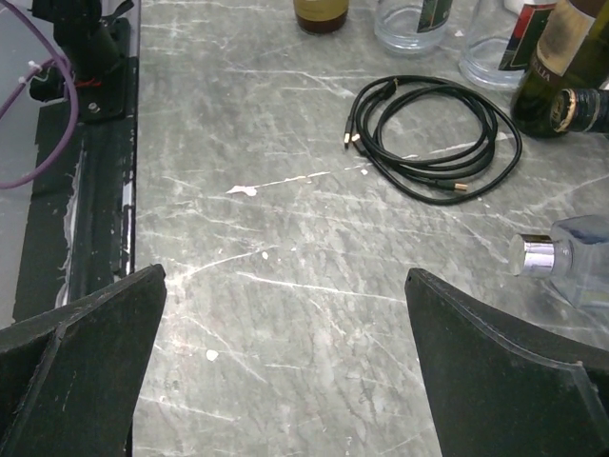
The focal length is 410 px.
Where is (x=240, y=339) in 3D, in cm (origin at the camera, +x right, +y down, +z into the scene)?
(-5.9, 10.1, 37.5)

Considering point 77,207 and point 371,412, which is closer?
point 371,412

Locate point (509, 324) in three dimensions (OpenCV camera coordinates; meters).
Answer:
(0.046, 0.021, 0.092)

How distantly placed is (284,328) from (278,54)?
37.1 cm

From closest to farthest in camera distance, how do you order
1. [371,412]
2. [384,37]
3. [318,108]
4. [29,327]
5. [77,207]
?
[29,327] → [371,412] → [77,207] → [318,108] → [384,37]

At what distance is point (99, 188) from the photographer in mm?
467

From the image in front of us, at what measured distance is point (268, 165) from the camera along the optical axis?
467 millimetres

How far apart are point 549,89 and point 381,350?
30.1 cm

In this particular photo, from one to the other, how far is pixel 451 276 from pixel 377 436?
157 millimetres

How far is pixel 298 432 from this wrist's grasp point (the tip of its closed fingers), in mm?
239

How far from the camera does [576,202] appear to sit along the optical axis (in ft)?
1.370

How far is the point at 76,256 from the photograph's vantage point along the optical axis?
1.393 feet

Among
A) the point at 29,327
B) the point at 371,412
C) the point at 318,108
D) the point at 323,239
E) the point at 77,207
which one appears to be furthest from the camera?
the point at 318,108

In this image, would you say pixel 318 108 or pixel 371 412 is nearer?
pixel 371 412

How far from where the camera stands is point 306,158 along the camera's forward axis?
1.533ft

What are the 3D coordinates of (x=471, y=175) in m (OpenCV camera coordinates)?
(0.178, -0.056, 0.441)

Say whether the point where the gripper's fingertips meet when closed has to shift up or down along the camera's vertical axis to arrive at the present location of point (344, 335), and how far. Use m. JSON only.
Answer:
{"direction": "down", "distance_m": 0.078}

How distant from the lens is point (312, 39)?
563 millimetres

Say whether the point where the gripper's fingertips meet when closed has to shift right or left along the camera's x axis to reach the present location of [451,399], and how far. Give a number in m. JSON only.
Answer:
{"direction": "right", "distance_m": 0.045}

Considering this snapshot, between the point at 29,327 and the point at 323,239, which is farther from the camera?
the point at 323,239

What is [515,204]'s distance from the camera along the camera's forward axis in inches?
16.61

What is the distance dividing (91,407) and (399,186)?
38.0cm

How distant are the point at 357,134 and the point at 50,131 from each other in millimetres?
382

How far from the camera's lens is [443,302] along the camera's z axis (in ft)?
0.361

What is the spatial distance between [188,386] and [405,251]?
23.5 cm

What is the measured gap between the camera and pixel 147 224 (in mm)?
441

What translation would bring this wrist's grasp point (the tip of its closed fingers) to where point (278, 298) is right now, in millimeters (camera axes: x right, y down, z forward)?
(-17, 48, 242)
